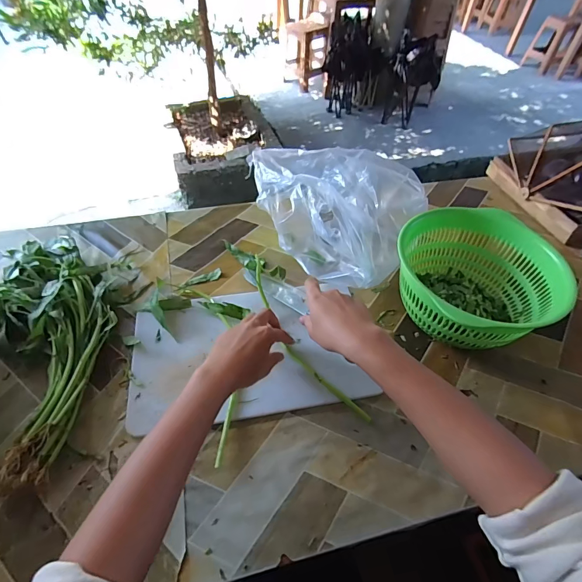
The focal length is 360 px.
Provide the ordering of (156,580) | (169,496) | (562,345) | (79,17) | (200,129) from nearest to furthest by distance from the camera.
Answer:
(169,496) < (156,580) < (562,345) < (79,17) < (200,129)

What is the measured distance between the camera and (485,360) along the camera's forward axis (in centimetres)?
53.8

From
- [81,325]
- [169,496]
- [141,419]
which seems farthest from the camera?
[81,325]

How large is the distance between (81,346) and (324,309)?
32.1 centimetres

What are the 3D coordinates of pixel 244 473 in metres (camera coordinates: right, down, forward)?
(-0.053, 0.207, 0.409)

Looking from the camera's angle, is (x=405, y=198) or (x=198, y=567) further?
(x=405, y=198)

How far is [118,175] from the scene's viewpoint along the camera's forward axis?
2.34m

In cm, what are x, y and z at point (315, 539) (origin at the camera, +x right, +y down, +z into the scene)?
(2.6, 25.5, 37.2)

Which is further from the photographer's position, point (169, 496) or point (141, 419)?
point (141, 419)

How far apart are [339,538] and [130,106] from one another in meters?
2.50

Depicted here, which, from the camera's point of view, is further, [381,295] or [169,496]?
[381,295]

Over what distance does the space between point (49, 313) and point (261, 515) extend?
14.50 inches

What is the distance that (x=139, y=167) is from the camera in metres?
2.35

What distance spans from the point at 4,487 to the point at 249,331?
281 mm

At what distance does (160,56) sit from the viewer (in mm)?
2312

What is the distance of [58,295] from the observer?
501 millimetres

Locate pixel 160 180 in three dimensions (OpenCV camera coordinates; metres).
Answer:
(-0.865, -0.736, 2.401)

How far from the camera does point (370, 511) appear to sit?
392 mm

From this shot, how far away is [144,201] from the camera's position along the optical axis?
2312 mm

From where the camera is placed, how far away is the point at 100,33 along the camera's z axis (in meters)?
1.87

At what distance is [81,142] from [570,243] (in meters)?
2.65

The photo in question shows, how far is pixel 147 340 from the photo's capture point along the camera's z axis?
0.51 m

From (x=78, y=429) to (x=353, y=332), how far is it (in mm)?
347
